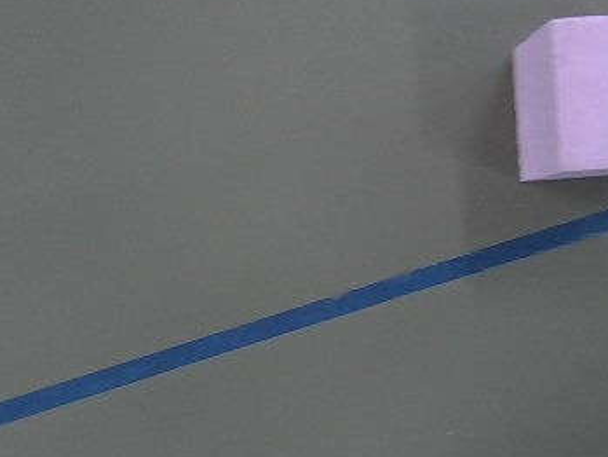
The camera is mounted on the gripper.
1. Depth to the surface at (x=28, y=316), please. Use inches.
14.6 in.
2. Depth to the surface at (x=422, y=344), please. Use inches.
14.6 in.
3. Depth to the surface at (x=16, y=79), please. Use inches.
14.7 in.
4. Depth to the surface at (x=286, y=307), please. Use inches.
14.6 in.
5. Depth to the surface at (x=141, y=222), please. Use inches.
14.6 in.
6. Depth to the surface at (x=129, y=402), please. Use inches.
14.6 in.
